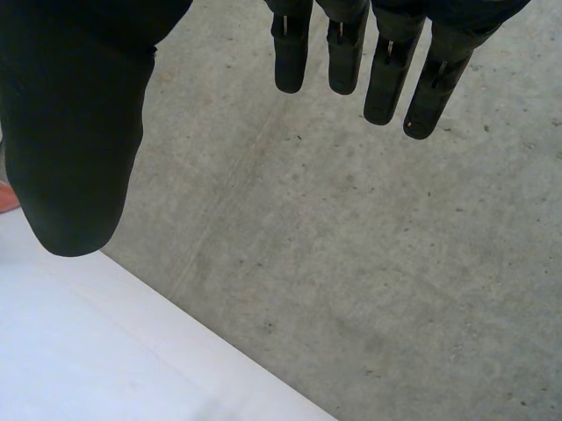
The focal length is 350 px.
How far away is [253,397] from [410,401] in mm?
286

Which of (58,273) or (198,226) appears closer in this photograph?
(58,273)

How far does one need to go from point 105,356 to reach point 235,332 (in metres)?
0.277

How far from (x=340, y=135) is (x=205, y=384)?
1.617 ft

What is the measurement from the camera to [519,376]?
0.579m

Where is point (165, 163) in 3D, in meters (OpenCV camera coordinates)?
(-0.243, -0.096, 0.748)

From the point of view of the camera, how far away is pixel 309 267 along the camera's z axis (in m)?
0.669

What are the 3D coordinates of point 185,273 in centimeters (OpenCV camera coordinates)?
(-19.3, 13.8, 72.5)

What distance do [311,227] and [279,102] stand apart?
0.261 metres

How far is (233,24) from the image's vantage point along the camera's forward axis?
2.401 ft

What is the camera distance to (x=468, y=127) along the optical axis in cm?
62.0

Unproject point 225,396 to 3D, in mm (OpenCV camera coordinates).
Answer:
(-80, 289, 524)

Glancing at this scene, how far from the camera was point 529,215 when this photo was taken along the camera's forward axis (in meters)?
0.590

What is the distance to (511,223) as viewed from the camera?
0.595 m

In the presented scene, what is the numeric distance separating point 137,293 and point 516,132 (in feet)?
2.506

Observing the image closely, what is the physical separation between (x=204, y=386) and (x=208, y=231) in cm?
29.9

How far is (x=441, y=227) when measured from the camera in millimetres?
620

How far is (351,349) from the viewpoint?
64.2 cm

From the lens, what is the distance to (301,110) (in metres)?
0.689
